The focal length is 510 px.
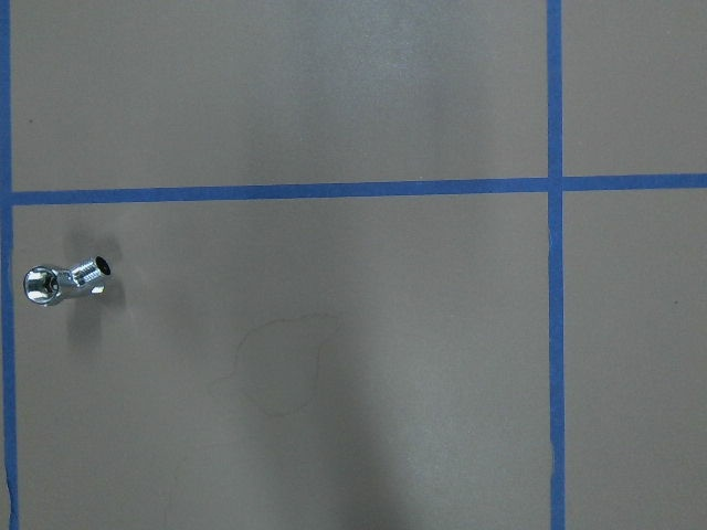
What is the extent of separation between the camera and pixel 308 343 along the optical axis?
14.65 inches

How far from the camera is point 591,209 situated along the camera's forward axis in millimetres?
359

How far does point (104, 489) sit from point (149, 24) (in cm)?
34.8

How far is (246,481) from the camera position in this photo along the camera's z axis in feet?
1.234

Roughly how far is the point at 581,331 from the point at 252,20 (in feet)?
1.068

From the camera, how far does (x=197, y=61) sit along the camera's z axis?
14.67 inches

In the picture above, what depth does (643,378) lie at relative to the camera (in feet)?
1.178

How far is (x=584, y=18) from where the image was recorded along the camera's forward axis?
357mm

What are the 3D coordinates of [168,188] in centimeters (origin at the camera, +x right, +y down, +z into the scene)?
(-13.7, -5.5, 37.6)

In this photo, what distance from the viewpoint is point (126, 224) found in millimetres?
378

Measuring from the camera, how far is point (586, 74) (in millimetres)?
357

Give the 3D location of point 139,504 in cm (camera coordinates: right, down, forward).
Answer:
(-16.0, 18.1, 38.1)

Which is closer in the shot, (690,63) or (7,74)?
(690,63)

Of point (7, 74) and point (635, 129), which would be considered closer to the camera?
point (635, 129)

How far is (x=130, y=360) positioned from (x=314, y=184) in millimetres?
189

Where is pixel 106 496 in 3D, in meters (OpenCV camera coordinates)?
(-0.186, 0.176, 0.382)

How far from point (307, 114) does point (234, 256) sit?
0.382 ft

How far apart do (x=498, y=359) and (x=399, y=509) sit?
13.1 centimetres

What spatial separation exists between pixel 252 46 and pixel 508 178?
0.208 meters

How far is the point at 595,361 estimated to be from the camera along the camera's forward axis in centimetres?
36.1
